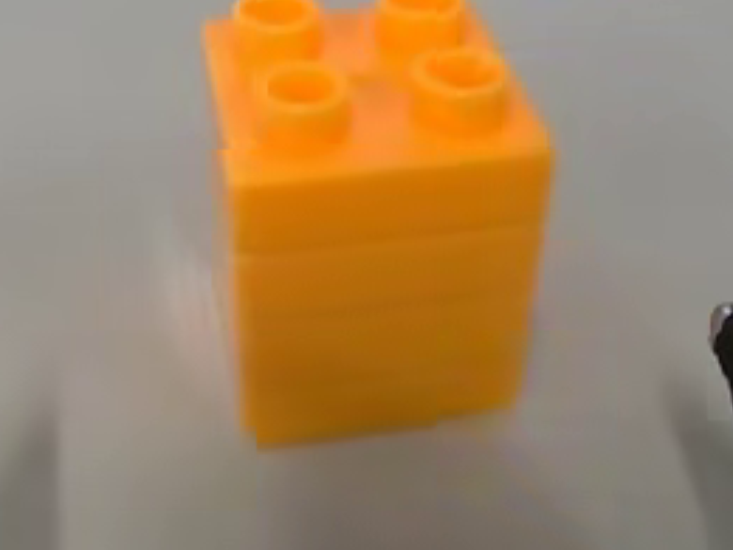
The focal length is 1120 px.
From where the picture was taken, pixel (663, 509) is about 118 mm away.
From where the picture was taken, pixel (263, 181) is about 104 mm away.
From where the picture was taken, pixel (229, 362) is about 133 mm away.
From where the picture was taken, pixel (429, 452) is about 124 mm away.
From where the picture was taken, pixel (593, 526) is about 117 mm away.
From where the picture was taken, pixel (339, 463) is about 123 mm away.
